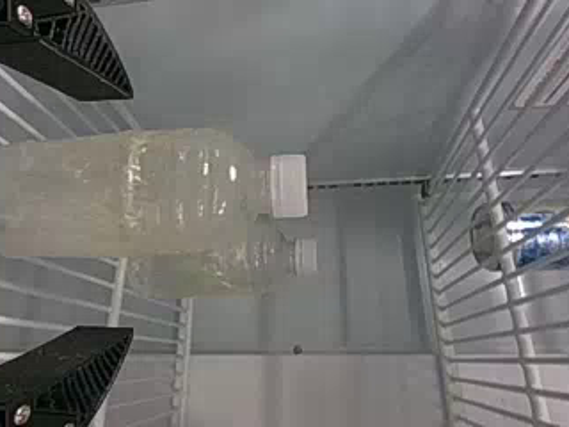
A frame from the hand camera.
the surface at <269, 153> distance from lens	39.5 cm
measured depth of the surface at <374, 48>	26.3 cm
distance the surface at <191, 290> to the surface at <285, 394>	18.1 cm
the surface at <511, 112> depth	33.8 cm
